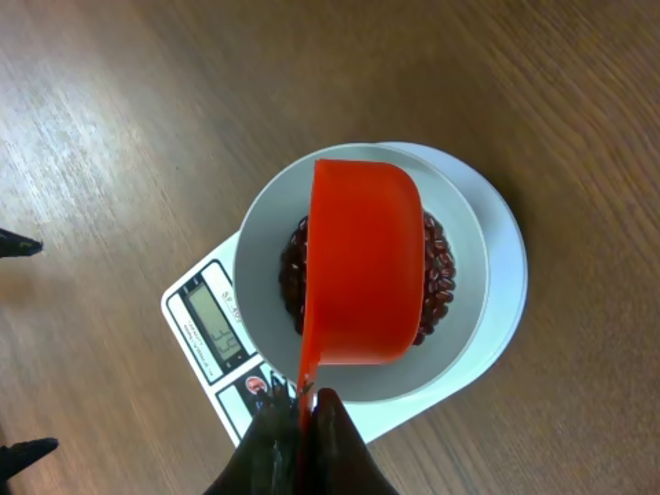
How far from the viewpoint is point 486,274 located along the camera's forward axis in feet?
0.63

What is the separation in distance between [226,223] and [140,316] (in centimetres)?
10.0

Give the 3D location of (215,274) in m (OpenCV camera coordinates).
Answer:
(-0.077, 0.018, 0.296)

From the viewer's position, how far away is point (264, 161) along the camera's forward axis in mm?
317

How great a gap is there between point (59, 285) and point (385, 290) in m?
0.35

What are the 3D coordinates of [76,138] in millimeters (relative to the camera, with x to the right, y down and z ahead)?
(-213, -92, 363)

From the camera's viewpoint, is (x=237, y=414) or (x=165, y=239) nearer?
(x=237, y=414)

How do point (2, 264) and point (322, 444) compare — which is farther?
point (2, 264)

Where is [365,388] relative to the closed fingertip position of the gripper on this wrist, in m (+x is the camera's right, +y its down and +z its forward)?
(0.021, 0.034, 0.122)

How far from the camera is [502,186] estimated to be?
0.28 metres

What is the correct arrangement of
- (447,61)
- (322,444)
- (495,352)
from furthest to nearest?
(447,61) > (495,352) > (322,444)

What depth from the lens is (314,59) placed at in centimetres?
31.2

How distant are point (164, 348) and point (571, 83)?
1.060 feet

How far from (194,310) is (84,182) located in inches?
6.11

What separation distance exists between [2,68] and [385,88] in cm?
35.5

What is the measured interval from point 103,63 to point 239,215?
0.18 metres

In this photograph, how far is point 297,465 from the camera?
2.94 inches

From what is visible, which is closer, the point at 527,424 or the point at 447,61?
the point at 527,424

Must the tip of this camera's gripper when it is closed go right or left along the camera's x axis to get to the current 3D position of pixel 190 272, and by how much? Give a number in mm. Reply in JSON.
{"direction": "left", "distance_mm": 92}

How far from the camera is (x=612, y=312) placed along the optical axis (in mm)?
255

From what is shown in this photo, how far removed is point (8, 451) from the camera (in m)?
0.20

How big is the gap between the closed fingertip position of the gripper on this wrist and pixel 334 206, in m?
0.04

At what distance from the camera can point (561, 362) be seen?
260 mm

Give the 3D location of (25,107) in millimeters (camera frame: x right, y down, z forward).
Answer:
(-270, -124, 380)

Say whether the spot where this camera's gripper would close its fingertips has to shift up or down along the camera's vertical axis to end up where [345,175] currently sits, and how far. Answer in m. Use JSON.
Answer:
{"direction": "up", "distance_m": 0.052}

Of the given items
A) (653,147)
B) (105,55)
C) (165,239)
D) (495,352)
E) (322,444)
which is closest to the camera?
(322,444)

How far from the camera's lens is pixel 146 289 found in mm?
335
